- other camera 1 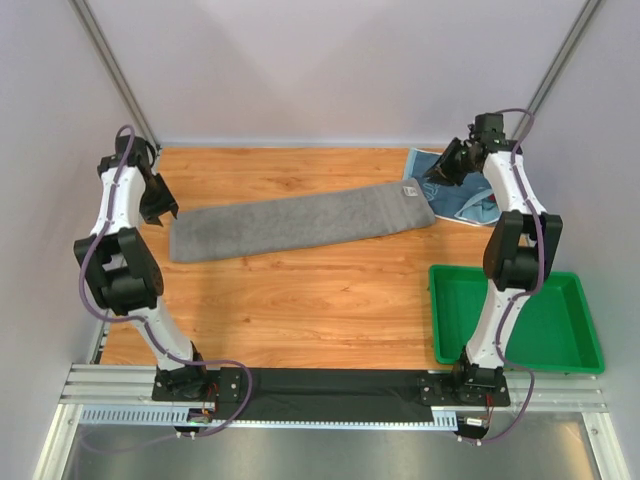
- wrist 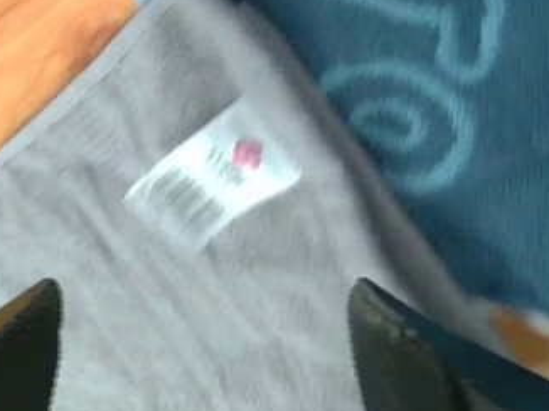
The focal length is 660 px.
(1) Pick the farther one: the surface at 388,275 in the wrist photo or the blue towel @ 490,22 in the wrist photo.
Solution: the surface at 388,275 in the wrist photo
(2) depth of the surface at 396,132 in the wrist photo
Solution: 18.5 cm
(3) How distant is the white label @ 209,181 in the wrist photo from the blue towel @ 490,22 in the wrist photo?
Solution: 9.2 cm
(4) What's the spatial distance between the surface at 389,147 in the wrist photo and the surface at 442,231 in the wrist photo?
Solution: 2.9 cm
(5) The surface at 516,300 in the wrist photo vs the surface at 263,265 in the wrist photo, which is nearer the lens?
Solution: the surface at 516,300 in the wrist photo
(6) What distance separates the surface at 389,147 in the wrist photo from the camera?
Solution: 18.8 cm
